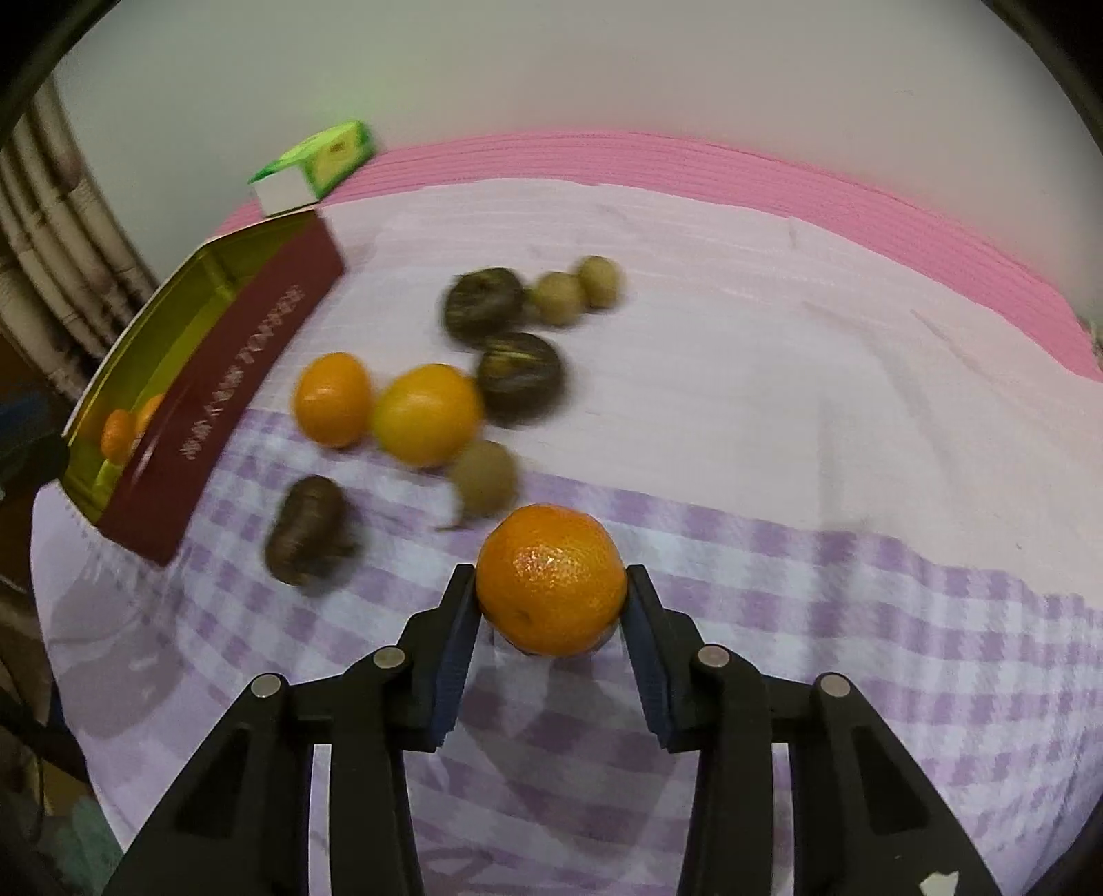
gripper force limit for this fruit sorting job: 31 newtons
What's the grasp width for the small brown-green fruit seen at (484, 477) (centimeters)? Approximately 2.1 cm.
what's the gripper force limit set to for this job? 31 newtons
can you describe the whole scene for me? a two-fingered black gripper holds an orange citrus fruit above a table with a purple and white checked cloth, a plain pale area and a pink strip along the far edge. other orange, dark and brownish-green round items are scattered in the middle. on the left there's an open dark red container with a yellowish inside and some orange items in it, and a small green and white box sits behind it.
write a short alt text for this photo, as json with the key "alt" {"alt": "black gripper holding an orange citrus fruit above a cloth-covered table with scattered fruit and an open dark red container"}
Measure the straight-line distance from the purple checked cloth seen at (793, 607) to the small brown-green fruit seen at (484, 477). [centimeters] It's about 11.2 cm.
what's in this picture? a black gripper is holding an orange citrus fruit over a table covered with cloths, with more fruit and an open box nearby.
